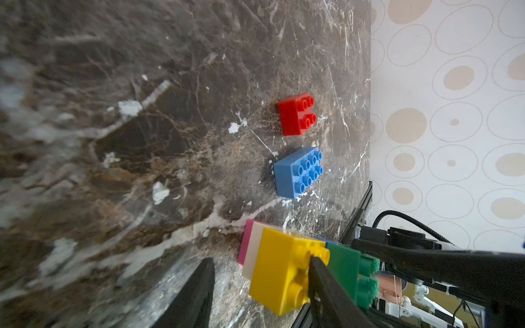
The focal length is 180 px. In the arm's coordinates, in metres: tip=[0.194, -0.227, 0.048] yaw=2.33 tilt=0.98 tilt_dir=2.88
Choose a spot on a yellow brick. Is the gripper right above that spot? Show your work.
Yellow brick: at (278, 272)
Where the gripper would land: (259, 267)
Error right in the image ≈ -0.003 m
Error up in the image ≈ 0.004 m
Image right, in the arm's axes = (cos(yaw), sin(yaw)) = (cos(2.33), sin(2.33)) = (-0.688, 0.725)
Image up, in the arm's axes = (-sin(yaw), cos(yaw)) = (-0.725, -0.688)
Move = error right × image right + error up × image up = -0.003 × (-0.688, 0.725) + 0.004 × (-0.725, -0.688) = (-0.001, -0.005) m
New position = tip + move = (0.194, -0.227) + (-0.001, -0.005) = (0.193, -0.232) m
Length of the move = √((-0.001)² + (-0.005)²) = 0.005 m
Lined up (within 0.02 m)? 0.005 < 0.02, so yes
